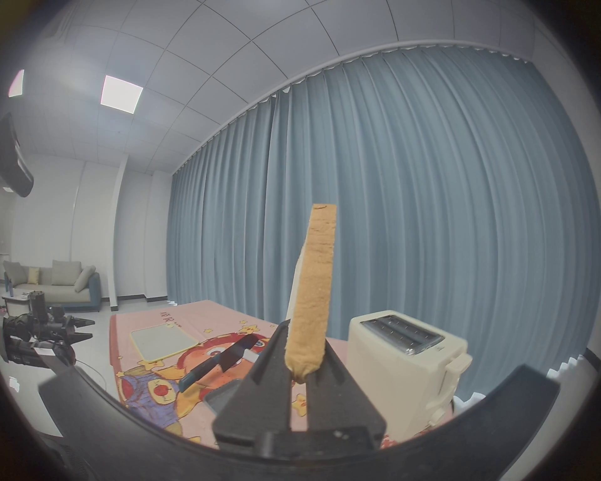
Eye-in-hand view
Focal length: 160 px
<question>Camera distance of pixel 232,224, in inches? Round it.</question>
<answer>65 inches.</answer>
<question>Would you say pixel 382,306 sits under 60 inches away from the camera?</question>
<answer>Yep.</answer>
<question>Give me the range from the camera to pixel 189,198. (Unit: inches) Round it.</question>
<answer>93 inches.</answer>
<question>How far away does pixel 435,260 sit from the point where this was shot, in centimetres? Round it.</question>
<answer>77 centimetres.</answer>
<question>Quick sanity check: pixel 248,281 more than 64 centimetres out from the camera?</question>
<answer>Yep.</answer>
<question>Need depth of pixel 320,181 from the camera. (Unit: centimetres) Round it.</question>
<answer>116 centimetres.</answer>
